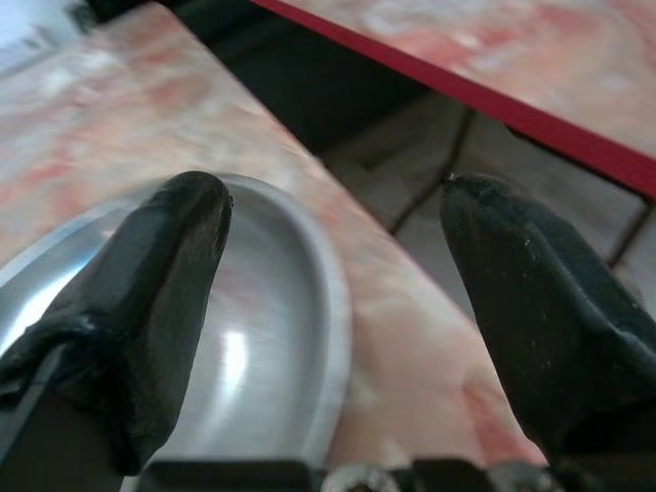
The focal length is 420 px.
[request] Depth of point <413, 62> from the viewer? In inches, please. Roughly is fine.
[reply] approx. 11in
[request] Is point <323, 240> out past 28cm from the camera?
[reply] no
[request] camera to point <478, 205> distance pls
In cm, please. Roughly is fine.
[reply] approx. 8cm
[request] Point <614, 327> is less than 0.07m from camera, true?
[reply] yes
